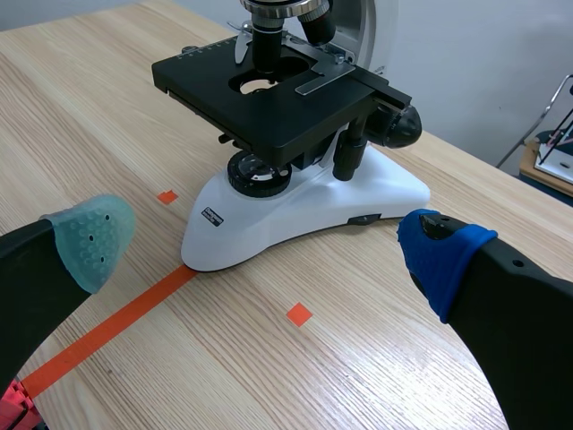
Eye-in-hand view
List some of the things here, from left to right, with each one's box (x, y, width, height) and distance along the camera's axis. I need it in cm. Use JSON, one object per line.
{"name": "orange tape strip", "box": [21, 266, 175, 132], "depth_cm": 28.3}
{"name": "white and black microscope", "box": [153, 0, 277, 271], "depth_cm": 26.3}
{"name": "orange tape square", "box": [158, 190, 20, 14], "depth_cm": 42.9}
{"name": "orange tape square", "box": [286, 303, 26, 24], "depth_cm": 34.8}

